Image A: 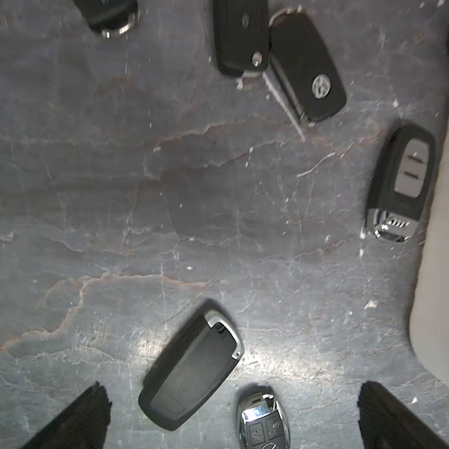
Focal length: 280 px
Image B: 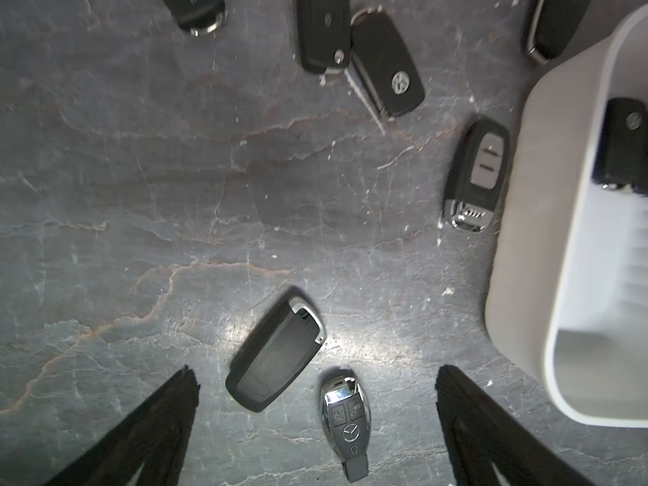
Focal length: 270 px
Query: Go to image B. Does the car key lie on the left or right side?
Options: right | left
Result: right
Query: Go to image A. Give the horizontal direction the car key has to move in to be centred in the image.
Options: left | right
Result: left
